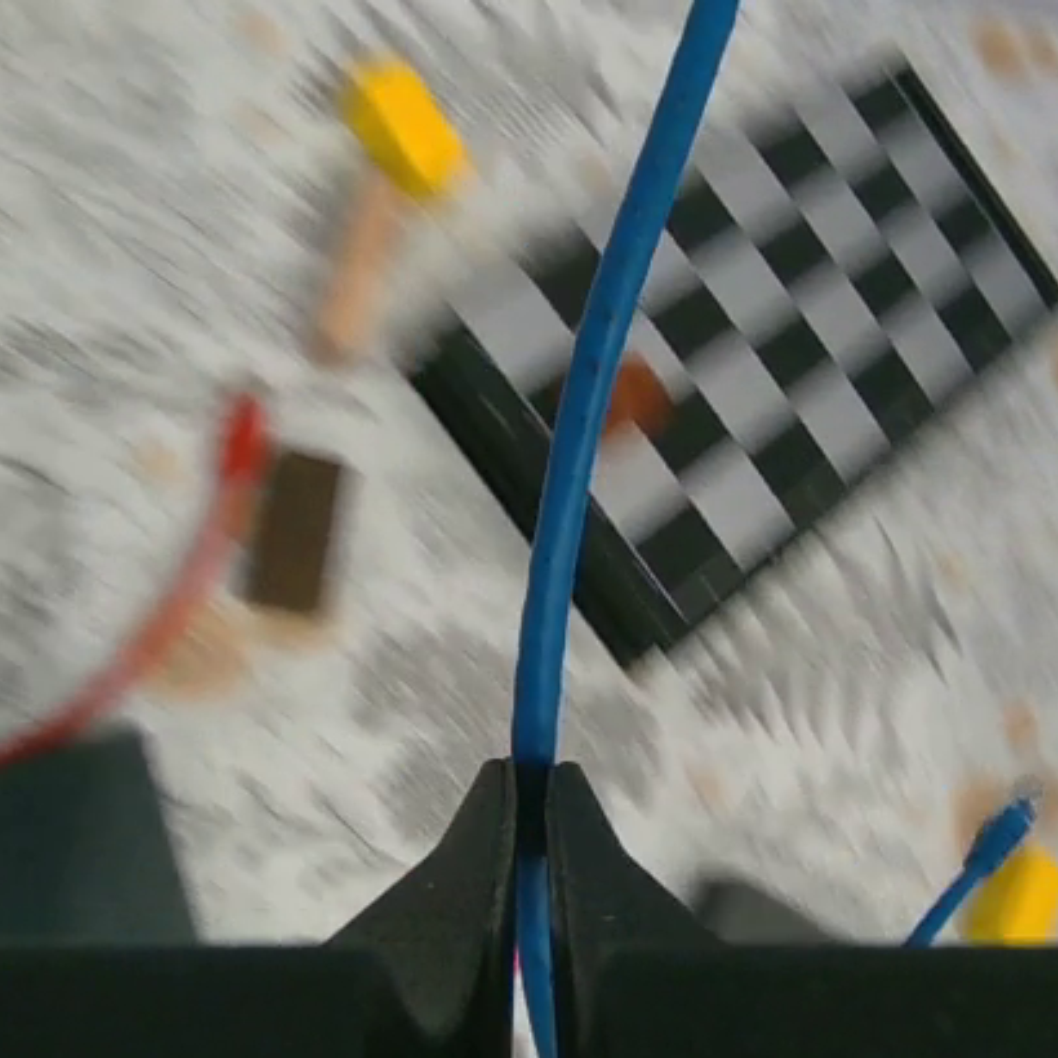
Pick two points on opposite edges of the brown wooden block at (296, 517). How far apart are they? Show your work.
Physical size ~ 5.9 cm
Edge pixels: (282, 611), (307, 455)
Size in the image = sqrt((307 - 282)**2 + (611 - 455)**2) = 158 px
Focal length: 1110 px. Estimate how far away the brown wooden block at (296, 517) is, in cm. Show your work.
Depth = focal length * physical size / size in the image = 1110 * 5.9 / 158 = 41.4 cm
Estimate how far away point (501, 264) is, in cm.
43.1
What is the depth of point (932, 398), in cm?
51.0
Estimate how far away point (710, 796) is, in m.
0.463
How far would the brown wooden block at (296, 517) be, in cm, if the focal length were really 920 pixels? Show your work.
Depth = focal length * physical size / size in the image = 920 * 5.9 / 158 = 34.4 cm
